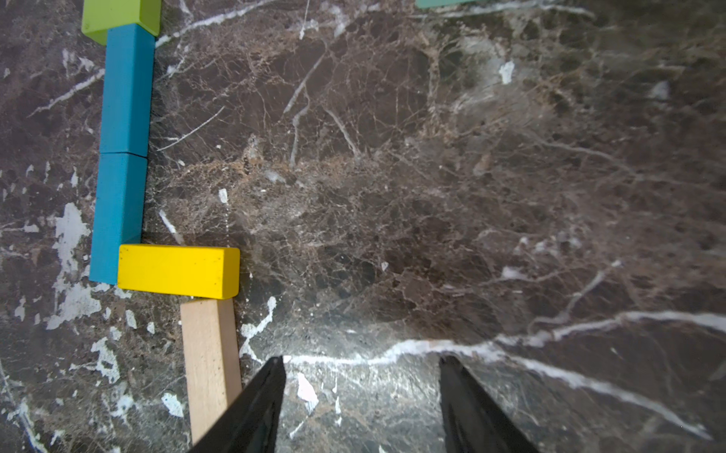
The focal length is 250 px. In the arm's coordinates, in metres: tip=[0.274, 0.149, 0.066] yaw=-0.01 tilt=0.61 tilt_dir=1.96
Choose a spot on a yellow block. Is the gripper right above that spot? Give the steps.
Yellow block: pixel (167, 269)
Spot straight below the gripper: (386, 329)
Error right in the image ≈ -0.144 m
Error up in the image ≈ 0.030 m
Image right, in the arm's axes = (cos(yaw), sin(yaw)) = (cos(-0.01), sin(-0.01)) = (1.000, -0.010)
Image up, in the arm's axes = (-sin(yaw), cos(yaw)) = (0.010, 1.000)
Move = error right × image right + error up × image up = -0.144 × (1.000, -0.010) + 0.030 × (0.010, 1.000) = (-0.144, 0.031) m
Target = tip + move = (0.274, 0.149) + (-0.144, 0.031) = (0.130, 0.180) m
Length of the move = √((-0.144)² + 0.031²) = 0.147 m
Lined up (within 0.02 m)? 0.147 ≥ 0.02, so no
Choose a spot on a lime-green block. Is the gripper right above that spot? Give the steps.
Lime-green block: pixel (104, 21)
Spot straight below the gripper: (386, 329)
Error right in the image ≈ -0.212 m
Error up in the image ≈ 0.203 m
Image right, in the arm's axes = (cos(yaw), sin(yaw)) = (cos(-0.01), sin(-0.01)) = (1.000, -0.010)
Image up, in the arm's axes = (-sin(yaw), cos(yaw)) = (0.010, 1.000)
Move = error right × image right + error up × image up = -0.212 × (1.000, -0.010) + 0.203 × (0.010, 1.000) = (-0.210, 0.205) m
Target = tip + move = (0.274, 0.149) + (-0.210, 0.205) = (0.064, 0.354) m
Length of the move = √((-0.210)² + 0.205²) = 0.293 m
Lined up (within 0.02 m)? 0.293 ≥ 0.02, so no
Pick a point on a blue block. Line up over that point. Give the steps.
Blue block: pixel (122, 168)
Spot straight below the gripper: (386, 329)
Error right in the image ≈ -0.189 m
Error up in the image ≈ 0.096 m
Image right, in the arm's axes = (cos(yaw), sin(yaw)) = (cos(-0.01), sin(-0.01)) = (1.000, -0.010)
Image up, in the arm's axes = (-sin(yaw), cos(yaw)) = (0.010, 1.000)
Move = error right × image right + error up × image up = -0.189 × (1.000, -0.010) + 0.096 × (0.010, 1.000) = (-0.188, 0.098) m
Target = tip + move = (0.274, 0.149) + (-0.188, 0.098) = (0.086, 0.247) m
Length of the move = √((-0.188)² + 0.098²) = 0.212 m
Already lined up (within 0.02 m)? 0.212 ≥ 0.02, so no
